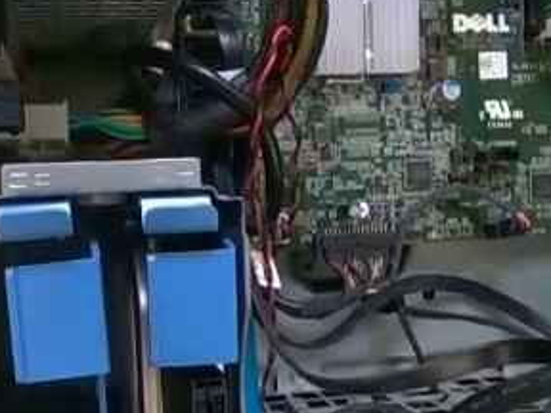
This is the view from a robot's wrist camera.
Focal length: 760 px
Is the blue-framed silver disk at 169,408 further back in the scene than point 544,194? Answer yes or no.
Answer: no
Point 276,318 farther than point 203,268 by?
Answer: around 6.1 inches
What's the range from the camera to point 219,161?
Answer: around 10.1 inches
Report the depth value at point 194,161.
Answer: around 6.7 inches
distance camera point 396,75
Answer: around 13.0 inches
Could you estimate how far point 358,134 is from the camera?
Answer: around 12.9 inches
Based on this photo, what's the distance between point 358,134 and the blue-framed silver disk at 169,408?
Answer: around 7.1 inches
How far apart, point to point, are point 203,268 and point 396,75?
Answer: around 7.4 inches
